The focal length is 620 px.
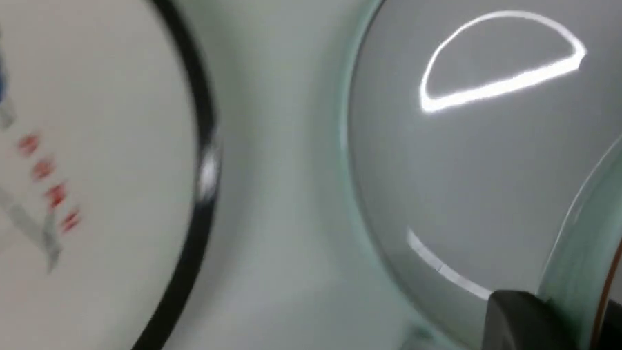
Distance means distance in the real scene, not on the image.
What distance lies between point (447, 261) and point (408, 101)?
0.207ft

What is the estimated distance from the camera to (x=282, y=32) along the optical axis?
246mm

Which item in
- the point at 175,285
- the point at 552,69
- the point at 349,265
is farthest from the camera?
the point at 552,69

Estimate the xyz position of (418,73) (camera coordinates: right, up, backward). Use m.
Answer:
(0.043, 0.040, -0.247)

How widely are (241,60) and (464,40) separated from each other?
94mm

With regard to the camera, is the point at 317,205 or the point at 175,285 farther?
the point at 317,205

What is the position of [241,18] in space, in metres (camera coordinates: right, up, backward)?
(-0.027, 0.061, -0.242)

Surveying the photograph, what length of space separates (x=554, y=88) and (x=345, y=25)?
96 mm

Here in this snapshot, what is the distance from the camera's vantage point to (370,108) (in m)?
0.233

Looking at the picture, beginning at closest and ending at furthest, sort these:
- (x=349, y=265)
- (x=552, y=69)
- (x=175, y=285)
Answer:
(x=175, y=285) → (x=349, y=265) → (x=552, y=69)

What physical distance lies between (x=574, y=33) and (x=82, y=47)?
0.206 meters

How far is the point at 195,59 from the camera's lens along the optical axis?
0.679 ft

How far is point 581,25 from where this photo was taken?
27.8cm

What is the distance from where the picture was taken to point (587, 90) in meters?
0.276

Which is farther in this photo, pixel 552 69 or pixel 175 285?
pixel 552 69

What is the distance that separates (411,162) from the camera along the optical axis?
0.239 m

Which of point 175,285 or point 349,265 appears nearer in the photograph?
point 175,285

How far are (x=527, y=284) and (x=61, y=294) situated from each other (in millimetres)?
171

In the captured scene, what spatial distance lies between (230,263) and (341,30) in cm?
10.5

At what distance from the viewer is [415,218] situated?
0.769 feet

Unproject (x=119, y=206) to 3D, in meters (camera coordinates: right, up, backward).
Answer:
(-0.063, -0.010, -0.205)

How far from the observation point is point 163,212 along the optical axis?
0.202 metres

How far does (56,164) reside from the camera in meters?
0.203
